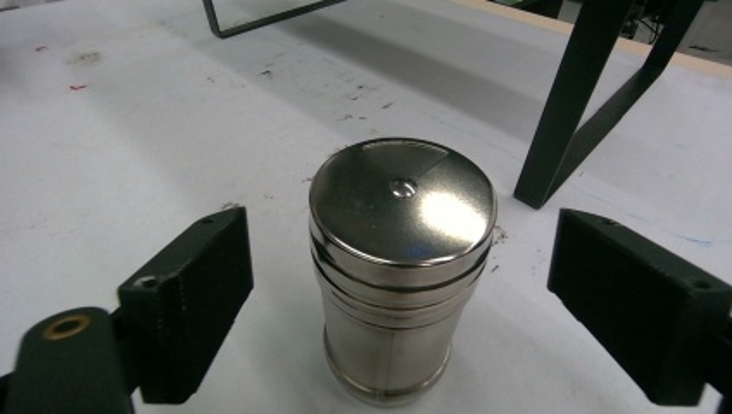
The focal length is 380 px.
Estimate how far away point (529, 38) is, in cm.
33.4
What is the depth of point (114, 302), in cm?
14.9
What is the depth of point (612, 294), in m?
0.077
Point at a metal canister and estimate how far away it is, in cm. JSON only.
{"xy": [403, 195], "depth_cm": 7.9}
